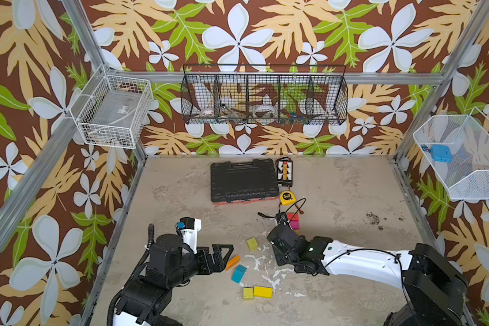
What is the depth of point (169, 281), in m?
0.585
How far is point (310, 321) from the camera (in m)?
0.804
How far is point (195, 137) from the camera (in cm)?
119.0
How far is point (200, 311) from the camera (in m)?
0.820
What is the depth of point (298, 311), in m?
0.820
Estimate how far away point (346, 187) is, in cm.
112.8
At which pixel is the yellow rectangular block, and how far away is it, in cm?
(265, 292), 84.4 cm
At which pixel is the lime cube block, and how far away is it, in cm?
(252, 243), 93.6 cm
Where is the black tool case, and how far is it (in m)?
(255, 181), 1.092 m
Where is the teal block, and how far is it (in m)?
(239, 272), 0.871 m
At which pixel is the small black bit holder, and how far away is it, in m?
(284, 165), 1.168 m
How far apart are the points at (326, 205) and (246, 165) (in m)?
0.375
